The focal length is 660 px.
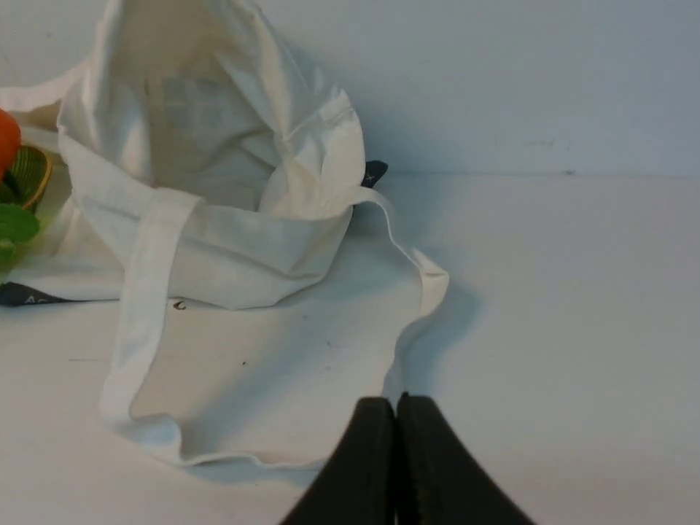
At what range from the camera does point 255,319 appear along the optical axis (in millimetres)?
408

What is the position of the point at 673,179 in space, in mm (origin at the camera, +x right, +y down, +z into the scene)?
(261, -67, 528)

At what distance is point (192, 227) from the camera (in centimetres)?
36.5

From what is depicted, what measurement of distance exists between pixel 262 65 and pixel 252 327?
0.585 ft

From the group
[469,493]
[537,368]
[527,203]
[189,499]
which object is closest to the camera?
[469,493]

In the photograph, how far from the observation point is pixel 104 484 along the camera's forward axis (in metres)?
0.306

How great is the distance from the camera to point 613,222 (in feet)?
1.567

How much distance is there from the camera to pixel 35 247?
1.468ft

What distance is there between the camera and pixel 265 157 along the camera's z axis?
1.746 feet

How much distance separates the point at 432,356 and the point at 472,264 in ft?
0.320

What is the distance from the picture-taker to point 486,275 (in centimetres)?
43.2

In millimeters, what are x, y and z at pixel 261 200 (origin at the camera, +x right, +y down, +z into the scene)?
(-67, -47, 502)

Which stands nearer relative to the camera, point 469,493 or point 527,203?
point 469,493

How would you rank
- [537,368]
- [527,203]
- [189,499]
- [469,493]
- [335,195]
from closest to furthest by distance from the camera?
1. [469,493]
2. [189,499]
3. [537,368]
4. [335,195]
5. [527,203]

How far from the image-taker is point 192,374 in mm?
371

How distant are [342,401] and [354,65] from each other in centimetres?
27.9

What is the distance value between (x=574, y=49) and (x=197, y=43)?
0.275 m

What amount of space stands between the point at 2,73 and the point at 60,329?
0.848 feet

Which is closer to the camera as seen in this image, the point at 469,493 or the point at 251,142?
the point at 469,493

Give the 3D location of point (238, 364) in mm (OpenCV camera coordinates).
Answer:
(-63, 58, 375)

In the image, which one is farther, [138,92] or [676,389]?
[138,92]

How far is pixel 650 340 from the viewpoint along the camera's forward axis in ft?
1.202

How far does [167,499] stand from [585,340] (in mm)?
235
